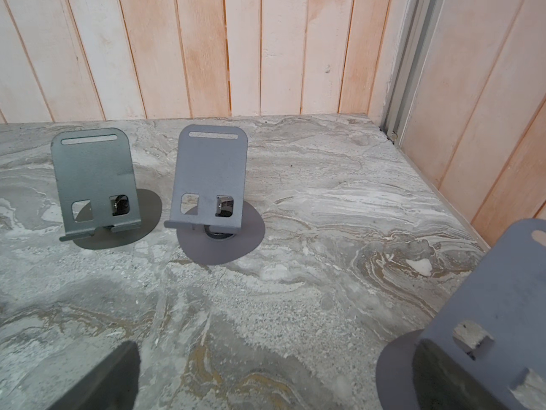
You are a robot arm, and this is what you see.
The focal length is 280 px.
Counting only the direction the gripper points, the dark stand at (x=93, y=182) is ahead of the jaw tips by 0.16 m.
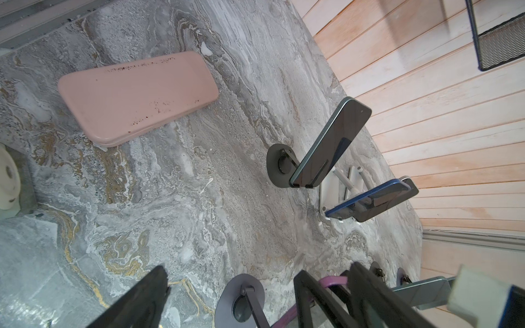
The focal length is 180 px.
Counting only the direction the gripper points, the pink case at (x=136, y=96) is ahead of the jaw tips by 0.16 m.
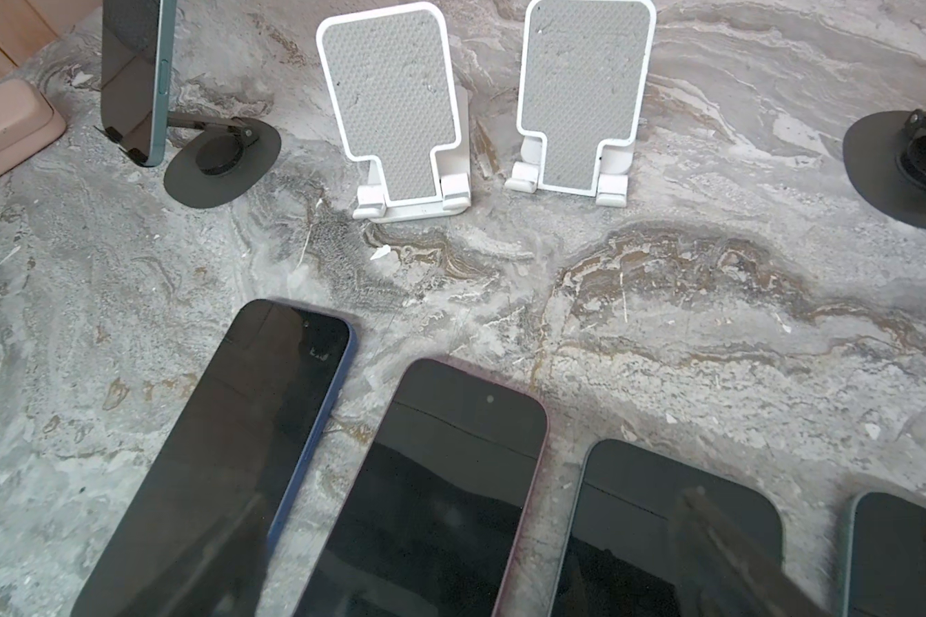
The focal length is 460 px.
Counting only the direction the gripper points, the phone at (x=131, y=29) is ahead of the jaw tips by 0.23 m.
